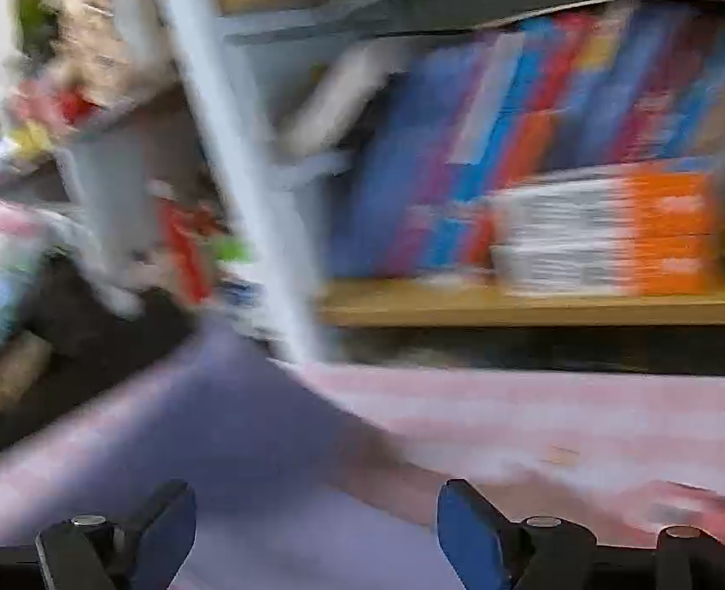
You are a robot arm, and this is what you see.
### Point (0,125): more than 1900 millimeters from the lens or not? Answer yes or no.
No

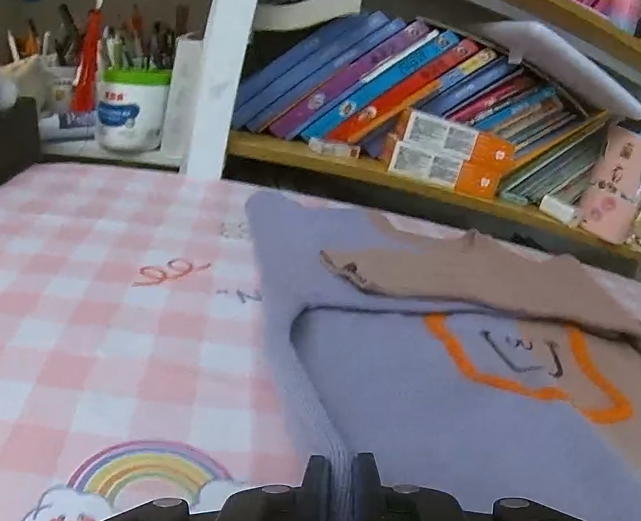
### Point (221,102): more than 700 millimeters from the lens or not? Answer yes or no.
No

